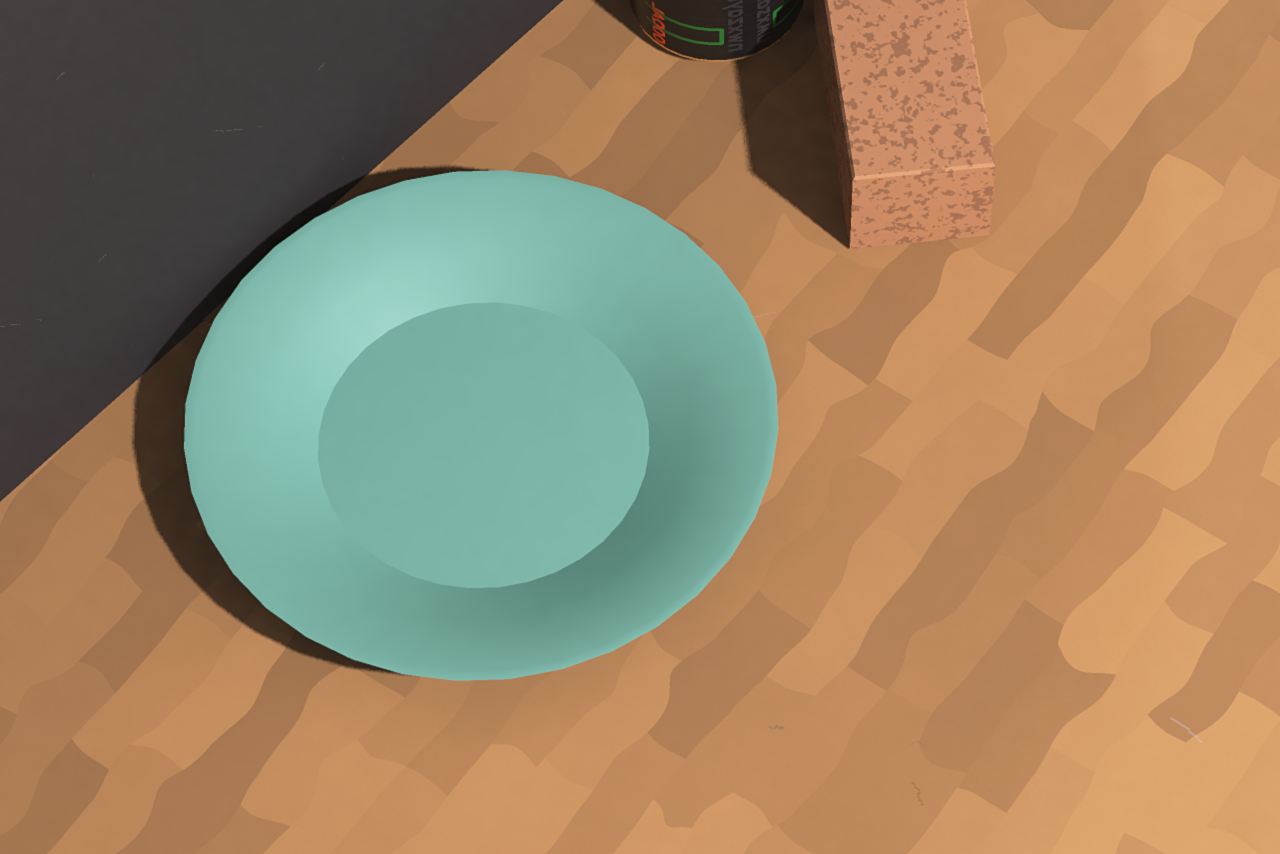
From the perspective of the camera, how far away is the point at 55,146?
3.662 feet

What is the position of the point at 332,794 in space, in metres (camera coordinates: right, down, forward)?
(-0.083, 0.099, 1.159)

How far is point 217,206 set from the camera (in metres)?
1.203

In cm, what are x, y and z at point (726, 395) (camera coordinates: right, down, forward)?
(2.4, -0.9, 120.5)

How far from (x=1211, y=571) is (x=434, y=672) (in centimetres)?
21.8

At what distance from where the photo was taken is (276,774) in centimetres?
116.3

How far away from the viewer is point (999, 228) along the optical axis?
124.8 centimetres

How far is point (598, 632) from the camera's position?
1164 mm

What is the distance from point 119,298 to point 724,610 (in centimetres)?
18.9

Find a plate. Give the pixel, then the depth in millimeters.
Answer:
[481, 425], 1213 millimeters

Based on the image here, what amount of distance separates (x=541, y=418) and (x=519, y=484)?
0.022 meters

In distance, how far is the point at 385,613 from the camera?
1.174 meters

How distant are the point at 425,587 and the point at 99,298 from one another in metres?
0.120

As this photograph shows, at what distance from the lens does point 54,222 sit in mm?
1139

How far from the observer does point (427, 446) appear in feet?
3.969

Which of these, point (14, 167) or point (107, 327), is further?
point (107, 327)

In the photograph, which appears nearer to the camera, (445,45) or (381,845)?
(381,845)
